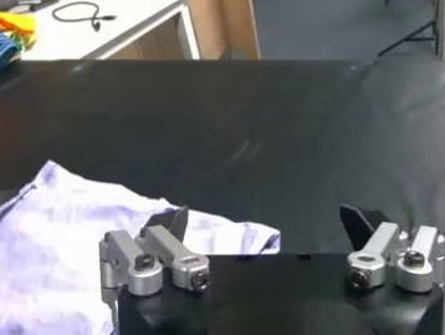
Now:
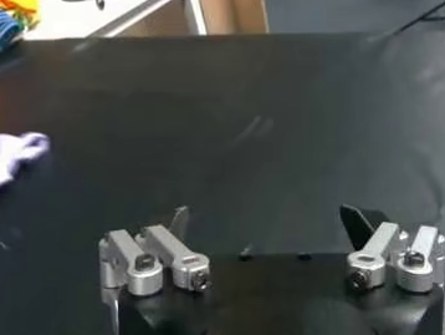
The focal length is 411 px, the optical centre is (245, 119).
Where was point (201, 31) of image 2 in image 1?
[194, 53]
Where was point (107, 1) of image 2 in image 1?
[103, 23]
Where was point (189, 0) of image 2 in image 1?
[182, 22]
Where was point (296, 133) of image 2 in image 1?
[283, 158]
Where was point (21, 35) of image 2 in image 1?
[19, 55]
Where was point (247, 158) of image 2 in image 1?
[238, 181]
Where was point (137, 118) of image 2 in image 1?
[133, 141]
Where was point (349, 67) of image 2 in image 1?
[333, 95]
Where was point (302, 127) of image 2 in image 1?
[289, 152]
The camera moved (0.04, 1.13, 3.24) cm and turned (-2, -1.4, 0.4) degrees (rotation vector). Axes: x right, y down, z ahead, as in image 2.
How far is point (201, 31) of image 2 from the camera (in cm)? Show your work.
Match in image 1: (194, 53)
Lens distortion: small
Corrected for the turn = (194, 53) rotated by (2, 1.4, -0.4) degrees = (203, 39)
Shift in y = 39 − 31 = 8 px, too small to triangulate
Estimated depth ≈ 137.2 cm
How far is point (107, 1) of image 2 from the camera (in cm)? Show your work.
Match in image 1: (103, 23)
Lens distortion: small
Corrected for the turn = (103, 23) rotated by (2, 1.4, -0.4) degrees = (112, 10)
Shift in y = 10 − 1 = 9 px, too small to triangulate
Estimated depth ≈ 107.4 cm
